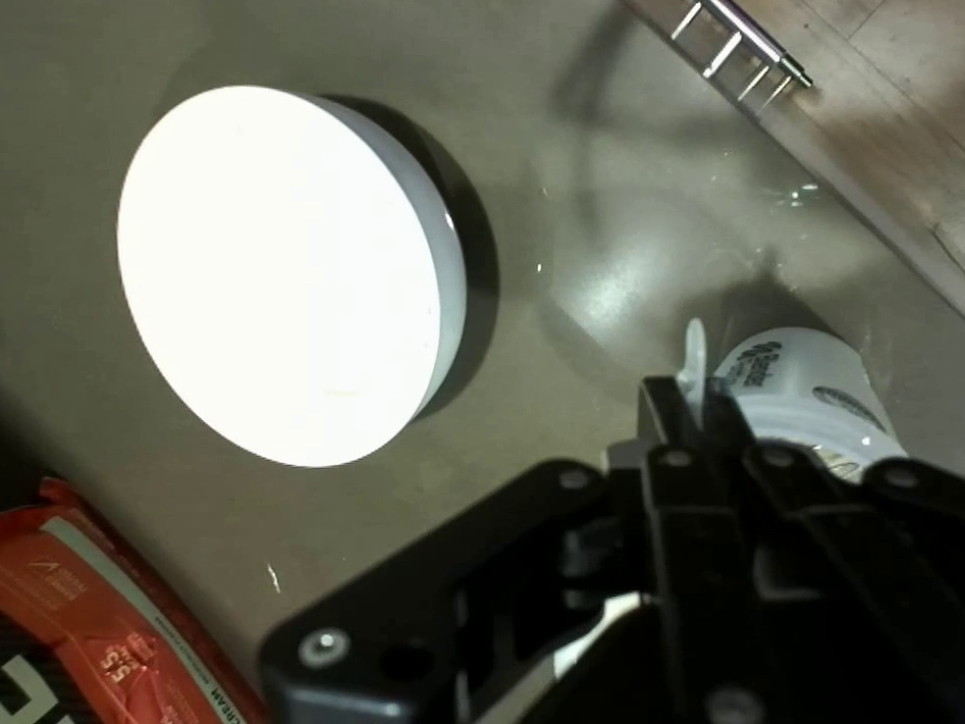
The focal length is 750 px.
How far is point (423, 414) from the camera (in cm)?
39.9
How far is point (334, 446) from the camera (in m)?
0.338
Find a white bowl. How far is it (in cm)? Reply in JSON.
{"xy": [293, 261], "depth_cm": 32.2}
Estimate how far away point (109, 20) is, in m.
0.387
